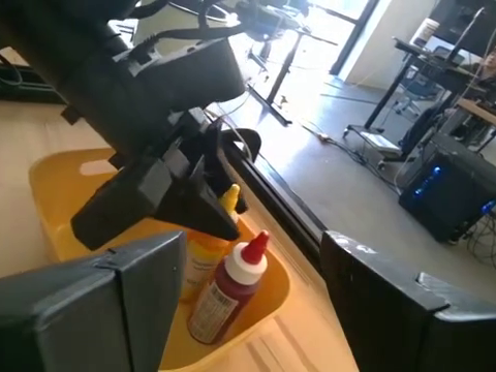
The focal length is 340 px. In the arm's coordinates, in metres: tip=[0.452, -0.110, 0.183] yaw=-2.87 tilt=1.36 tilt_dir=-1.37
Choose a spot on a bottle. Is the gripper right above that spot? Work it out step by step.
Bottle: at (225, 296)
Spot straight below the gripper: below the image
Gap right in the image ≈ 0.026 m
Gap up in the image ≈ 0.076 m
Image right, in the arm's axes = (cos(yaw), sin(yaw)) = (cos(-2.87), sin(-2.87)) = (-0.963, -0.268)
Image up, in the arm's axes = (-sin(yaw), cos(yaw)) = (0.268, -0.963)
Move = gap right × image right + gap up × image up = 0.026 × (-0.963, -0.268) + 0.076 × (0.268, -0.963) = (-0.005, -0.080) m
Target = tip + move = (0.452, -0.110) + (-0.005, -0.080) = (0.447, -0.190) m
Length of the move = √((-0.005)² + (-0.080)²) = 0.080 m
Lined up (within 0.02 m)? 0.080 ≥ 0.02, so no
